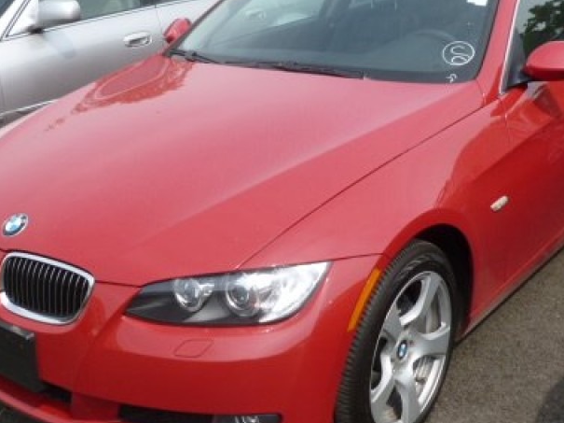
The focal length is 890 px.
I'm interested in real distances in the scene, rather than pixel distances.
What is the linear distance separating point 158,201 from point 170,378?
0.56 metres

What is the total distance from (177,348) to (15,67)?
308 centimetres

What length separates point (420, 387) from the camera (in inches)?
116

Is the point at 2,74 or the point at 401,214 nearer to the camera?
the point at 401,214

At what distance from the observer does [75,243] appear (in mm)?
2569

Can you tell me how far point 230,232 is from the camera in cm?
250

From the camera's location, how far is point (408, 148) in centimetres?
289

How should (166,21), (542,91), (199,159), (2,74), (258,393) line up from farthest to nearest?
1. (166,21)
2. (2,74)
3. (542,91)
4. (199,159)
5. (258,393)

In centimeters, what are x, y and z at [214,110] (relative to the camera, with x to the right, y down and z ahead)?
(-25, -37, 327)

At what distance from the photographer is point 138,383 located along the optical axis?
2.42m

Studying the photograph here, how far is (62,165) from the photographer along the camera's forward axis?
2998mm

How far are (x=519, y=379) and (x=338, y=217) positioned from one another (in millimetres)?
1195

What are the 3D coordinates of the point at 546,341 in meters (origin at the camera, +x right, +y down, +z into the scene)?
(1.05, 0.52, 3.59)

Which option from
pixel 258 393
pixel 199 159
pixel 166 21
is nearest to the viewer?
pixel 258 393

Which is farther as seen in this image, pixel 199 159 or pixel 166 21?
pixel 166 21

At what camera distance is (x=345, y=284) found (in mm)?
2466

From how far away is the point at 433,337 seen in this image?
2.95 meters

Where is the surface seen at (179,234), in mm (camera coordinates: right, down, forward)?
(-292, 66, 2521)

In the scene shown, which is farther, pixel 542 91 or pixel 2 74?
pixel 2 74

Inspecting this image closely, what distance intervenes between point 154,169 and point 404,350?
0.99 m

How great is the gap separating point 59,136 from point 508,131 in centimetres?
164

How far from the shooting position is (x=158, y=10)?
5802 mm

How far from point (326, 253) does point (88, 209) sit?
2.48 feet
